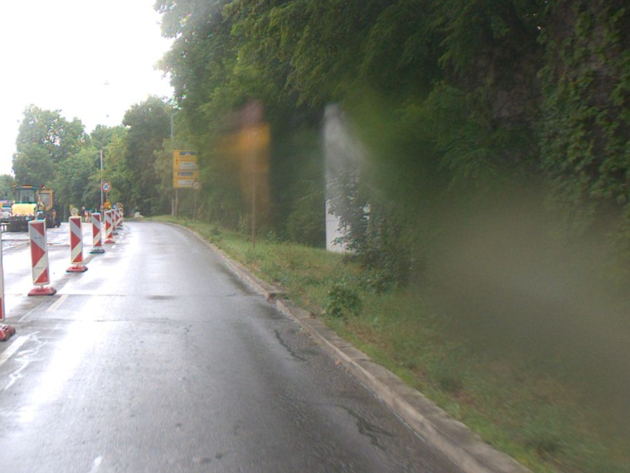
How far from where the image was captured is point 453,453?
733 cm

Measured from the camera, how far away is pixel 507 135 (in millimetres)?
15928

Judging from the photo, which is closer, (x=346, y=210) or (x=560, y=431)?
(x=560, y=431)

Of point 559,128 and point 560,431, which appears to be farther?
point 559,128

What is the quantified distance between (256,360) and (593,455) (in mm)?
5378

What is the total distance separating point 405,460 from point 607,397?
1.97 metres

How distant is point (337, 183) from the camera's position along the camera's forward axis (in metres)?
33.1

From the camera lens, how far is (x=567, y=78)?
14006 mm

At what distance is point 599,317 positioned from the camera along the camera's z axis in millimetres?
12812

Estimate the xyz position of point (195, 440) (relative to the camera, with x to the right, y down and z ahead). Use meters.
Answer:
(-0.81, 1.31, 7.53)

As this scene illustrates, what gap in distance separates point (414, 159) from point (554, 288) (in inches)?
101

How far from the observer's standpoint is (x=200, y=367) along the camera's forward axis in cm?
1092

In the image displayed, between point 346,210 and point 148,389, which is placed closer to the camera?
point 148,389

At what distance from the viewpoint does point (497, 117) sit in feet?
56.9

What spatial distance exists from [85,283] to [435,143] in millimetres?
8699

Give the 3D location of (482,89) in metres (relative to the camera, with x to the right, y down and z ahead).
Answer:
(2.57, -2.17, 17.67)

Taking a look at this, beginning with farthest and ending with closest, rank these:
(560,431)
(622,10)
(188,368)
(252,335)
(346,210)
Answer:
(346,210), (252,335), (622,10), (188,368), (560,431)

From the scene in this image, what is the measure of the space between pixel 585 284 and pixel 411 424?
5.72 meters

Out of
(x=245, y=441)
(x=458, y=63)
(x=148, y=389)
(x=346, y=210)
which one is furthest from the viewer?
(x=346, y=210)

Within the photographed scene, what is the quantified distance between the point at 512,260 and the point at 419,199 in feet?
5.05

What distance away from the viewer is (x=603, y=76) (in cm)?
1322

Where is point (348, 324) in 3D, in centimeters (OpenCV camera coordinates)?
(38, 97, 1303)

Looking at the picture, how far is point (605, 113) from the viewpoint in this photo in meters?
13.0
